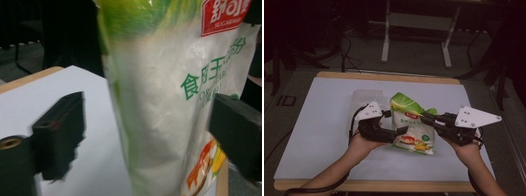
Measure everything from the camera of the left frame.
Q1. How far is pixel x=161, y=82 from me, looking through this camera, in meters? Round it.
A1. Roughly 0.07 meters.

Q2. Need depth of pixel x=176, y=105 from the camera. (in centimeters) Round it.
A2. 8 centimeters or so.

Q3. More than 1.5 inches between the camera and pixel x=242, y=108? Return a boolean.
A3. True

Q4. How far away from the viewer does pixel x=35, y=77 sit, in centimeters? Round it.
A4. Roughly 54 centimeters from the viewpoint.

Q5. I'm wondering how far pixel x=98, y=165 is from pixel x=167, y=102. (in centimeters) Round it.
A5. About 27 centimeters apart.

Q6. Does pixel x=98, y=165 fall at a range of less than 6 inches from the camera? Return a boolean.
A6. False

